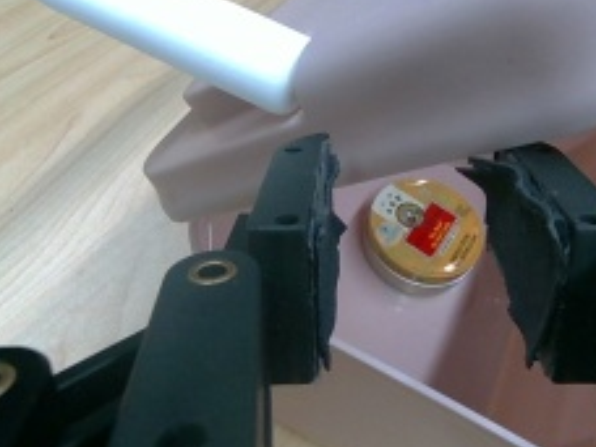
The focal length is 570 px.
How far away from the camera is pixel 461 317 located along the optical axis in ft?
1.066

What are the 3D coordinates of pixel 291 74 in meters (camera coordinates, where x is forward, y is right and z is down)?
(0.134, -0.001, -0.035)

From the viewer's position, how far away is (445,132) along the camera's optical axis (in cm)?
11.0

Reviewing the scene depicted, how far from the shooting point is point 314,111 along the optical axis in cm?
13.3

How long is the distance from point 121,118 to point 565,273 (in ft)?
1.121

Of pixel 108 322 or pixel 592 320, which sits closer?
pixel 592 320

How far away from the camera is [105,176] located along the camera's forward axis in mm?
351

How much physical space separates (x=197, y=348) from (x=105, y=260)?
0.275 m

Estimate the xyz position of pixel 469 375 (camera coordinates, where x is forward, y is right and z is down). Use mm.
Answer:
(307, 94, 83)

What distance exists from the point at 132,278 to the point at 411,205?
0.531 ft

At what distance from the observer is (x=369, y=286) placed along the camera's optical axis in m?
0.329

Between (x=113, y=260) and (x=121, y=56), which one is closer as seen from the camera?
(x=113, y=260)

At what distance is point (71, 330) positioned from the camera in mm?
300

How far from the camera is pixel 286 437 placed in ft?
0.929

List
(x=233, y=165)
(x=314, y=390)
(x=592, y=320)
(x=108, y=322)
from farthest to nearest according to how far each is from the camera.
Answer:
(x=108, y=322), (x=314, y=390), (x=233, y=165), (x=592, y=320)

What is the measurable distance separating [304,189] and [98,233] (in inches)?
10.37

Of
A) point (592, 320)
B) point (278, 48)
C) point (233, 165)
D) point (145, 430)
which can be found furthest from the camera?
point (233, 165)

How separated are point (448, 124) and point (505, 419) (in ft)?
0.694

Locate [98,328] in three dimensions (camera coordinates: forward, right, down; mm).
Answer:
(303, -99, 52)

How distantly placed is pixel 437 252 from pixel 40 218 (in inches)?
8.72

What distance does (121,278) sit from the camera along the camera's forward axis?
31.8 centimetres

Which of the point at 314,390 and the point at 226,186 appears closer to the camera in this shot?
the point at 226,186

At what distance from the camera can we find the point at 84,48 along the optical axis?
1.329 ft
